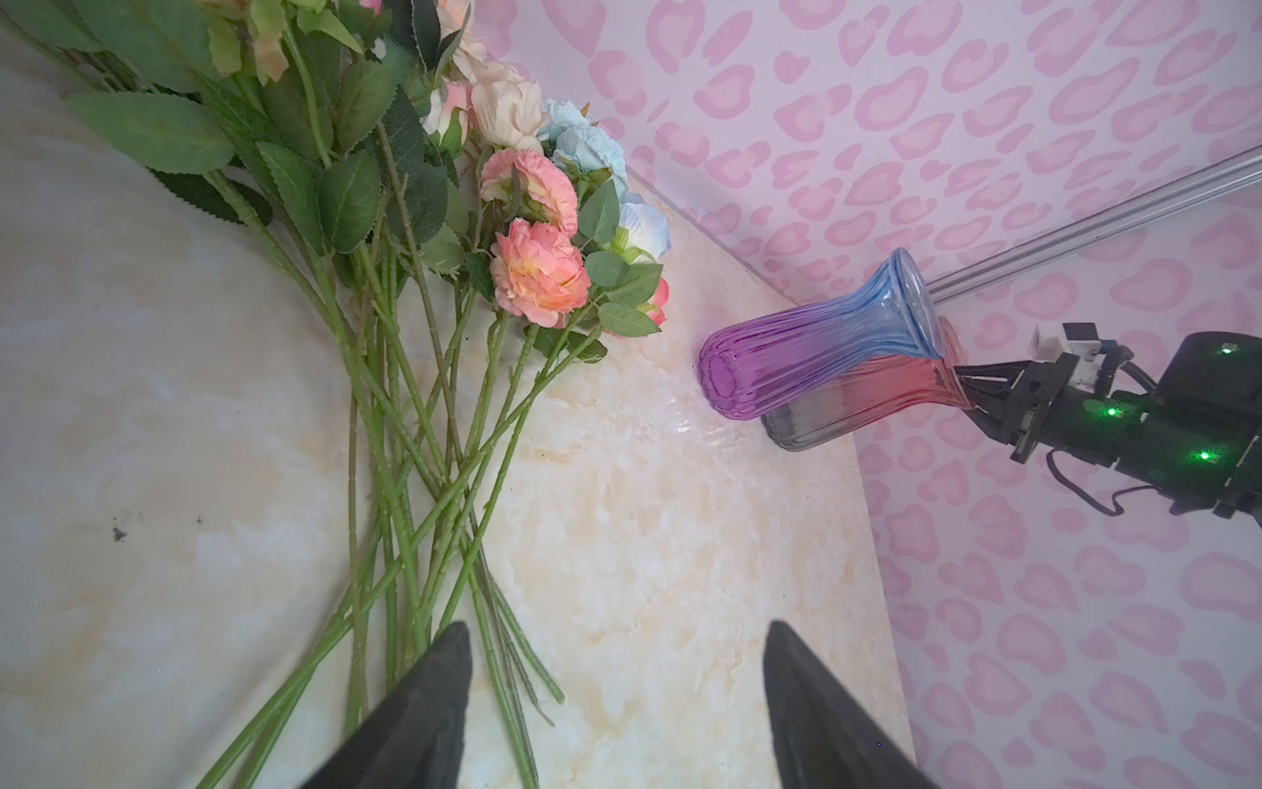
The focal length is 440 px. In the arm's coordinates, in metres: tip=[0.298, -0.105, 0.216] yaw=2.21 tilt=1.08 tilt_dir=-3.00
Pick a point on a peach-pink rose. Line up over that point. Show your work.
Peach-pink rose: pixel (536, 264)
Spot straight below the gripper: (359, 627)
Offset right in the picture ≈ 0.053 m
Offset up in the picture ≈ 0.205 m
Picture right, in the arm's axes = (cos(yaw), sin(yaw)) = (cos(2.21), sin(2.21)) = (-0.597, 0.803)
Picture up, in the arm's axes = (-sin(yaw), cos(yaw)) = (-0.803, -0.597)
Move = offset right × picture right + offset up × picture up = 0.053 × (-0.597, 0.803) + 0.205 × (-0.803, -0.597) = (-0.196, -0.080) m
New position = tip + move = (0.298, -0.105) + (-0.196, -0.080) = (0.102, -0.185) m
Distance to move = √((-0.196)² + (-0.080)²) = 0.212 m
Lined up already (within 0.02 m)? 0.212 ≥ 0.02, so no
